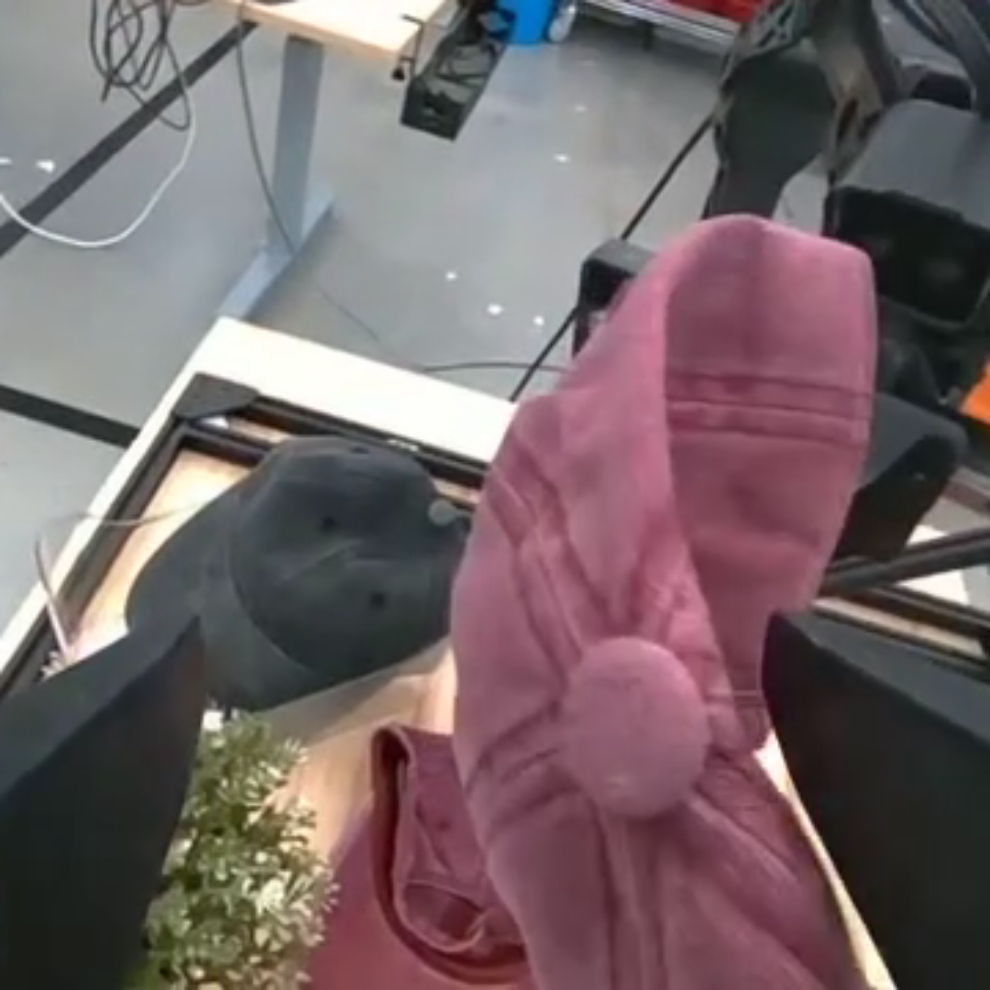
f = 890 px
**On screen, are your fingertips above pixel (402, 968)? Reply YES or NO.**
YES

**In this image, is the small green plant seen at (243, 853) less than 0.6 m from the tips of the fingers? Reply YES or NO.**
YES

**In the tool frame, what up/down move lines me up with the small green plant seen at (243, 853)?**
down by 0.213 m

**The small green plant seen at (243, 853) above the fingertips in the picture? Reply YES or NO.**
NO

